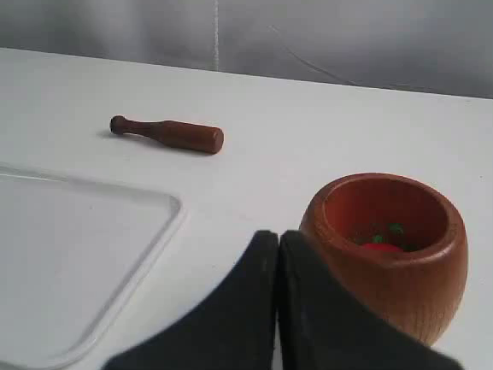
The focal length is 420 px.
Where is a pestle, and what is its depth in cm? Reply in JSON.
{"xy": [167, 133], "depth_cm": 51.3}
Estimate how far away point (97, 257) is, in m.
0.36
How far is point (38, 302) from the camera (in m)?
0.32
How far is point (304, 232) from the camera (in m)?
0.25
